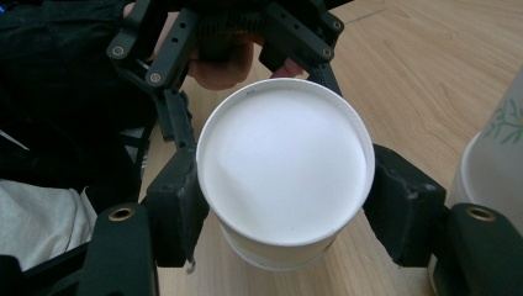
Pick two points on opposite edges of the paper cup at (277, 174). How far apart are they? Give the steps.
Real size ≈ 5.0 cm
Edge pixels: (211, 208), (365, 130)
Size in pixels = sqrt((365 - 211)^2 + (208 - 130)^2) = 173 px
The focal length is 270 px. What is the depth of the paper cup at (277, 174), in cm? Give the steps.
Distance from the camera = focal length * real size / size in pixels = 270 * 5.0 / 173 = 7.8 cm
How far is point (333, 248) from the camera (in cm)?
20.0
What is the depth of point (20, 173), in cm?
31.2
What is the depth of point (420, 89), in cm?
28.2
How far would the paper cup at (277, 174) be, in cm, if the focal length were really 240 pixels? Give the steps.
Distance from the camera = focal length * real size / size in pixels = 240 * 5.0 / 173 = 6.9 cm
